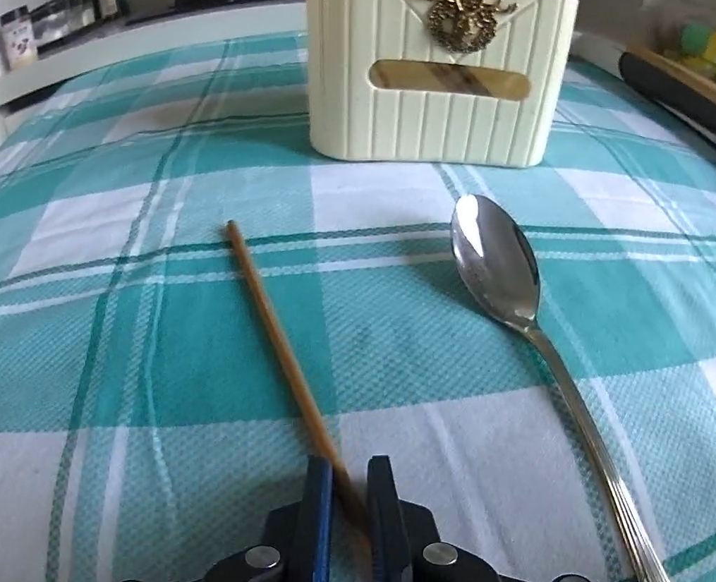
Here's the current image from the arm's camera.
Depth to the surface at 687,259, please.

roughly 8.6 inches

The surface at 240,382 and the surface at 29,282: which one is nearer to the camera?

the surface at 240,382

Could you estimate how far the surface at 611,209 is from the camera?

roughly 9.8 inches

